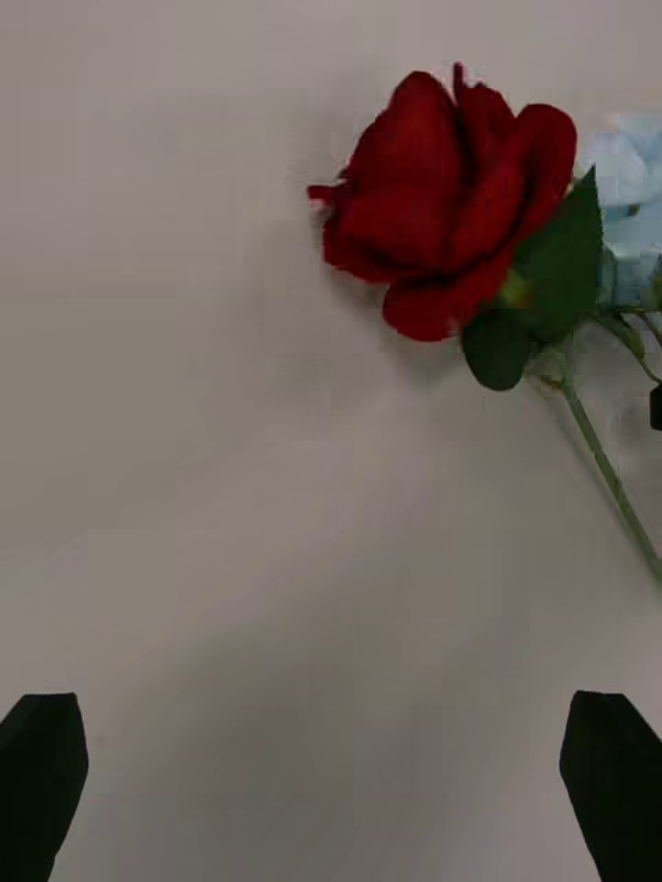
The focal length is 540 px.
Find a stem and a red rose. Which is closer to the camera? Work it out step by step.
Stem: at (619, 494), depth: about 29.0 cm
Red rose: at (437, 200), depth: about 20.3 cm
Compare the depths: 20.3 < 29.0
Closer to the camera: red rose
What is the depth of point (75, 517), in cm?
17.9
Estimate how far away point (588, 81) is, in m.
0.318
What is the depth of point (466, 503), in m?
0.249
